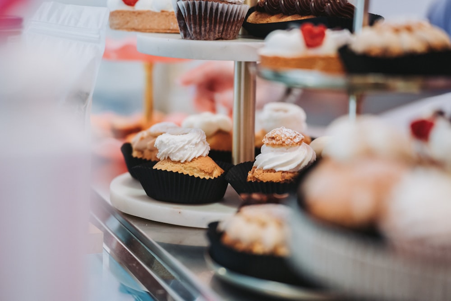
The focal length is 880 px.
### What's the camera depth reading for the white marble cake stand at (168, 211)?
670 mm

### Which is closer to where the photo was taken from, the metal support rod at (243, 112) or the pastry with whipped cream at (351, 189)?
The pastry with whipped cream

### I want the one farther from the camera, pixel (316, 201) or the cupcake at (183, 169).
The cupcake at (183, 169)

